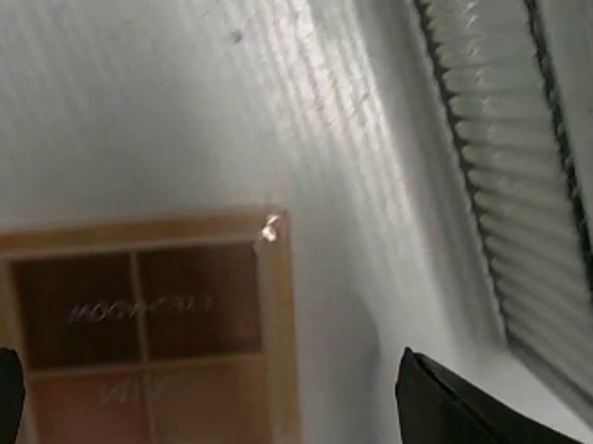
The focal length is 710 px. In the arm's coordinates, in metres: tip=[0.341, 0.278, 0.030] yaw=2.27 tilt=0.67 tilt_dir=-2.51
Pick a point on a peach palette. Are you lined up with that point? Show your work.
Peach palette: at (144, 362)
Where the gripper would land if it went straight down: (207, 359)
Gap right in the picture: about -0.014 m
Gap up in the picture: about -0.001 m
Picture right, in the arm's axes = (cos(yaw), sin(yaw)) = (cos(2.27), sin(2.27)) = (-0.644, 0.765)
Picture up, in the arm's axes = (-sin(yaw), cos(yaw)) = (-0.765, -0.644)
Move = gap right * picture right + gap up * picture up = -0.014 * (-0.644, 0.765) + (-0.001) * (-0.765, -0.644) = (0.010, -0.010) m
Target = tip + move = (0.341, 0.278) + (0.010, -0.010) = (0.351, 0.268) m
Distance to move = sqrt(0.010^2 + (-0.010)^2) = 0.014 m
Lined up (within 0.02 m)? 0.014 < 0.02, so yes
